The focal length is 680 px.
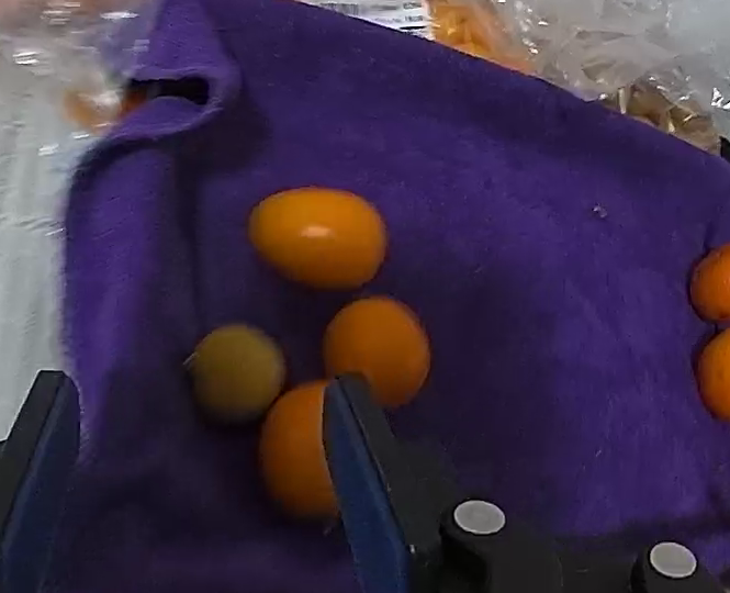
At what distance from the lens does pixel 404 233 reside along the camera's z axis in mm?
251

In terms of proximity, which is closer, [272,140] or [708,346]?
[272,140]

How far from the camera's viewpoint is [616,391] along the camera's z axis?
26.2 centimetres

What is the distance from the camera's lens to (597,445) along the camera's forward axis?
24.5 centimetres

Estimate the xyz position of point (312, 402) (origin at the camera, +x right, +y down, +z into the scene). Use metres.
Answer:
(-0.013, 0.027, 0.170)

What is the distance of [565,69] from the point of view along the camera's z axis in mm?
306

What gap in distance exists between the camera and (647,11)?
318 millimetres

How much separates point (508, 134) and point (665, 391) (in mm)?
134

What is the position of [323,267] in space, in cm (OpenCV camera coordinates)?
(-1.3, -0.9, 20.3)

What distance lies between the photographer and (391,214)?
252 millimetres

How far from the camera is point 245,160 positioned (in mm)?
232

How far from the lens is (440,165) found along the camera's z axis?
0.278 meters

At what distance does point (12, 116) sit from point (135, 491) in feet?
0.471

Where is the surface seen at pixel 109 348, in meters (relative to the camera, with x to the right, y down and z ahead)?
(-0.059, 0.013, 0.149)

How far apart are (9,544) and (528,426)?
0.192 meters

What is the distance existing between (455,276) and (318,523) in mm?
113

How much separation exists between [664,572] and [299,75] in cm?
22.1

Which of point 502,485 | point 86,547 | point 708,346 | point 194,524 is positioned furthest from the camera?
point 708,346

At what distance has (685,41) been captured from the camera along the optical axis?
0.321 metres

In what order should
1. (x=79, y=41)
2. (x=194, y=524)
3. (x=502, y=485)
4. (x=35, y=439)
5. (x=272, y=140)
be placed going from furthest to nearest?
(x=272, y=140) → (x=502, y=485) → (x=79, y=41) → (x=194, y=524) → (x=35, y=439)

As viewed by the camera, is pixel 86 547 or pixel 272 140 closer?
pixel 86 547

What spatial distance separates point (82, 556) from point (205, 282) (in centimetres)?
9.5

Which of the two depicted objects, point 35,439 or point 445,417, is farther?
point 445,417
